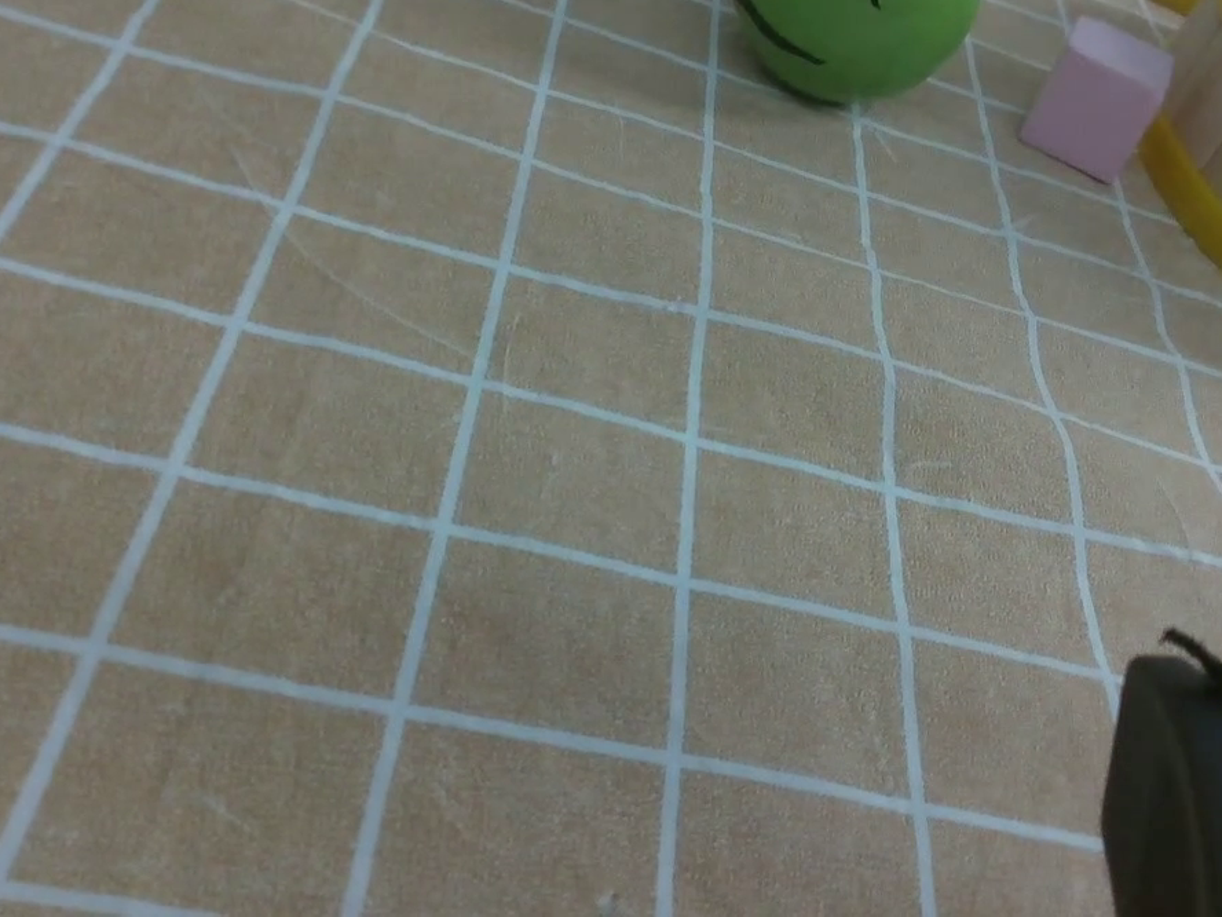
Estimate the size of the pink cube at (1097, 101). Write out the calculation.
Real size ≈ 4.5 cm
Edge pixels: (1068, 162), (1131, 35)
Apparent size = √((1131 - 1068)² + (162 - 35)²) = 142 px
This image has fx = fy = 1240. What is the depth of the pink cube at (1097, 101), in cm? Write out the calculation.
Depth = focal length · real size / apparent size = 1240 · 4.5 / 142 = 39.3 cm
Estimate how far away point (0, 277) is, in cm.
23.5
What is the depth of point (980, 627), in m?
0.264
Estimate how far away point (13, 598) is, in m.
0.195
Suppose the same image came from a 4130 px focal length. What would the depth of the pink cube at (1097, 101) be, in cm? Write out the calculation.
Depth = focal length · real size / apparent size = 4130 · 4.5 / 142 = 130.9 cm
